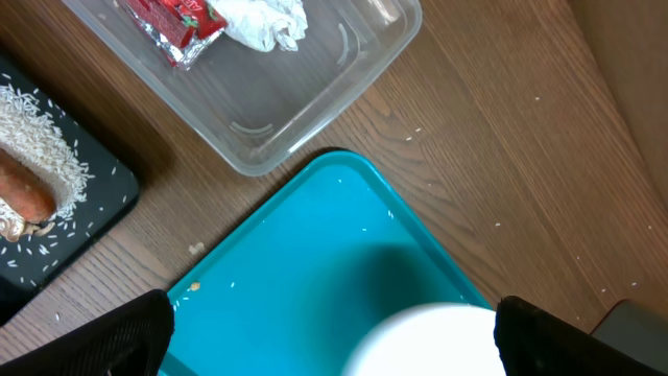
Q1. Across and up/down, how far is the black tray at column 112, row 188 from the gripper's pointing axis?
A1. Move 198 mm left and 58 mm down.

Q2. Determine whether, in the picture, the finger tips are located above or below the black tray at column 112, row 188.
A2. The finger tips appear below the black tray at column 112, row 188 in the picture.

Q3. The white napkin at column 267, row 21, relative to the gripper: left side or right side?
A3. Easy: left.

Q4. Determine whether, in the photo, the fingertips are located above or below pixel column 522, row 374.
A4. The fingertips appear above pixel column 522, row 374 in the photo.

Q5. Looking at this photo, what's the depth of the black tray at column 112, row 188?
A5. Depth: 298 mm.

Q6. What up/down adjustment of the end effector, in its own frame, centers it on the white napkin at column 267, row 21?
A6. It's 74 mm up.

